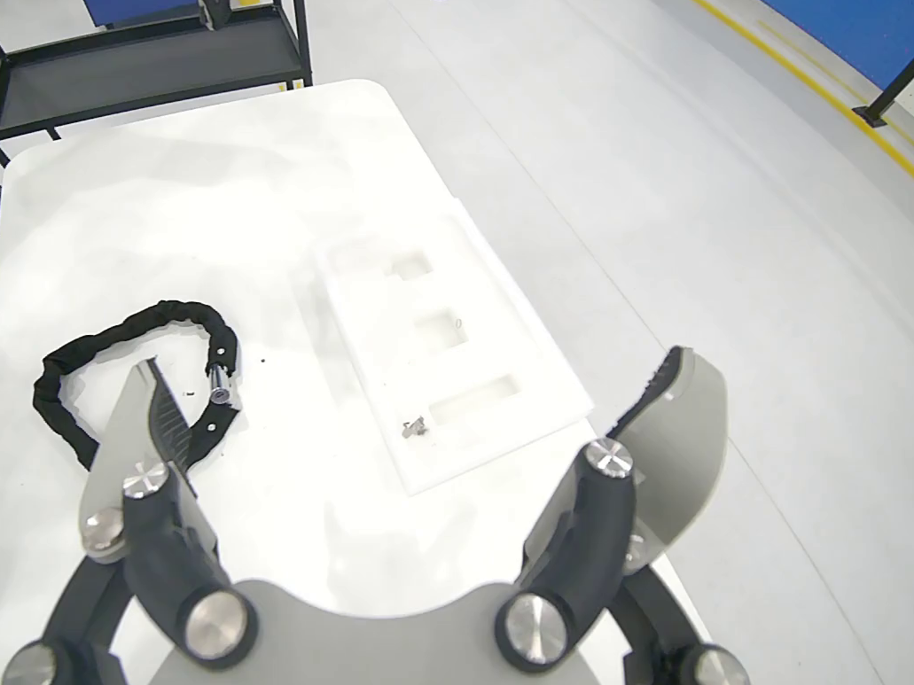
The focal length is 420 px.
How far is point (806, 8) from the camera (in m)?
2.04
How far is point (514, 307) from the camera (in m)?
0.47
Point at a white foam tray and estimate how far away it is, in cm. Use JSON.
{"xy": [446, 343], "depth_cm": 45.8}
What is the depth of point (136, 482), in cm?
8.6
